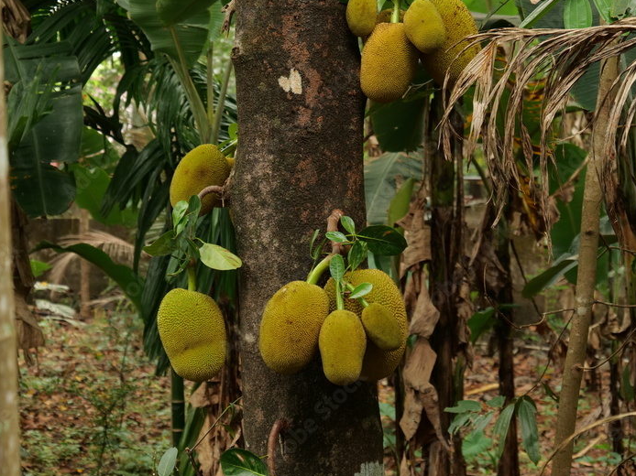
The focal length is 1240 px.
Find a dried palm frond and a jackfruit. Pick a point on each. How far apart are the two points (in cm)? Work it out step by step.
Dried palm frond: at (557, 83), depth ≈ 341.7 cm
Jackfruit: at (389, 300), depth ≈ 310.9 cm
Offset across the image ≈ 76.0 cm
Depth offset = 341.7 − 310.9 = 30.8 cm
Straight-line distance = √(offset across the image² + depth offset²) = √(76.0² + 30.8²) = 82.0 cm
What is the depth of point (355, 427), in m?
3.176
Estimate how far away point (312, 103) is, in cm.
314.3
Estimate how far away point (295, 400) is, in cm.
313.2
